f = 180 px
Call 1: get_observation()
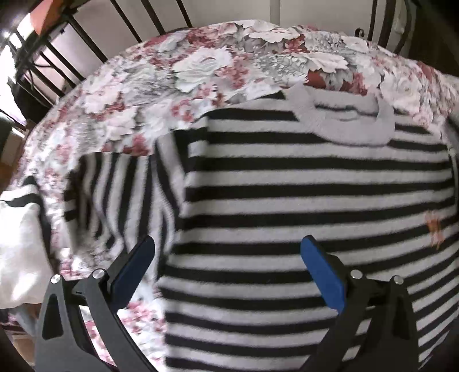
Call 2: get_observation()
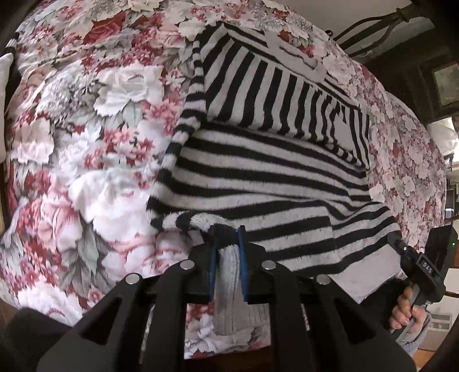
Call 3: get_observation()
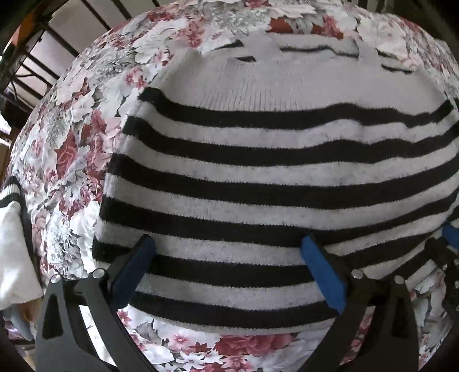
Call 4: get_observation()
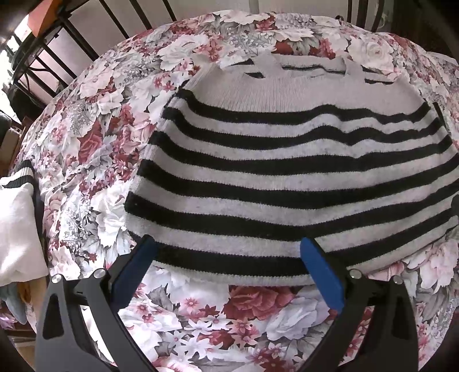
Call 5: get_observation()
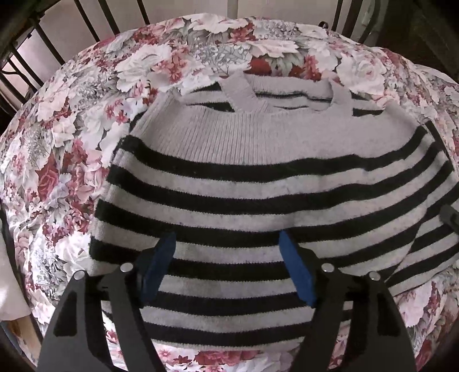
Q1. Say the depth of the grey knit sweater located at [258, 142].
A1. Approximately 15.1 cm.

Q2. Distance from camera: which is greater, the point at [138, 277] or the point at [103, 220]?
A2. The point at [103, 220] is farther.

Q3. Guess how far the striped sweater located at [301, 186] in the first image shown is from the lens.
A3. The depth is 15.5 cm.

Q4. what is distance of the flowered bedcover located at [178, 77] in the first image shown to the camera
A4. I'd say 22.3 cm.

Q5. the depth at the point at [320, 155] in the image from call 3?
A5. It's 10.4 cm away.

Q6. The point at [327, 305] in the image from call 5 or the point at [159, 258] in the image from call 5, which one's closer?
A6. The nearer one is the point at [327, 305] in the image from call 5.

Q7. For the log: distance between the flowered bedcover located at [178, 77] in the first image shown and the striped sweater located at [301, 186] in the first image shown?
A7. Approximately 23.1 cm.

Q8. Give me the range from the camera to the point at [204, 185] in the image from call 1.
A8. It's about 16.7 cm away.

